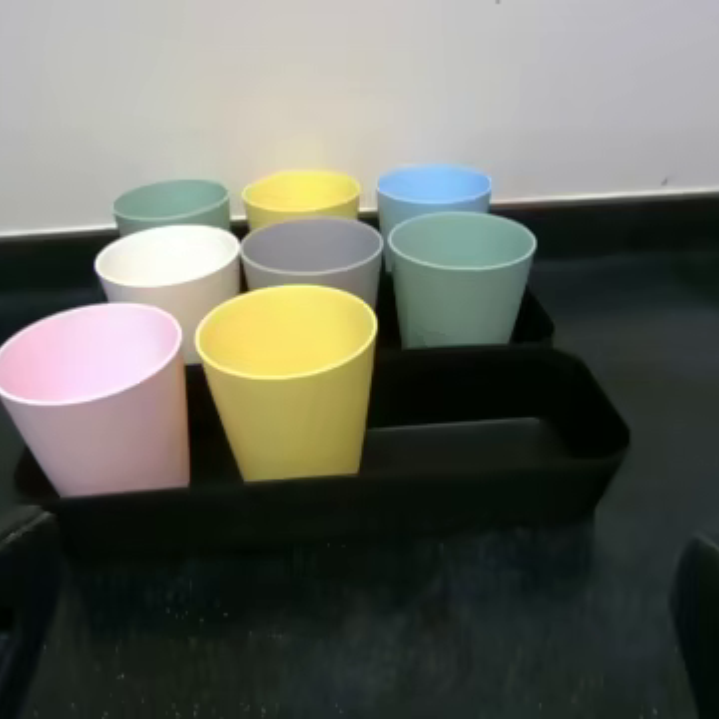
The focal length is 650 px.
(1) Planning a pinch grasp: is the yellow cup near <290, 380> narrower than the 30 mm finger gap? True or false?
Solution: false
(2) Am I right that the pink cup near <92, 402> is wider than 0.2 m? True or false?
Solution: false
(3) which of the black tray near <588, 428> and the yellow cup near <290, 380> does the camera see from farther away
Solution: black tray
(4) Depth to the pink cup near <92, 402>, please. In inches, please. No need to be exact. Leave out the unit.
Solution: 9
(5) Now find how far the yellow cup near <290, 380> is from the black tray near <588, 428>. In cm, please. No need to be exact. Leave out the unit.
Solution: 15
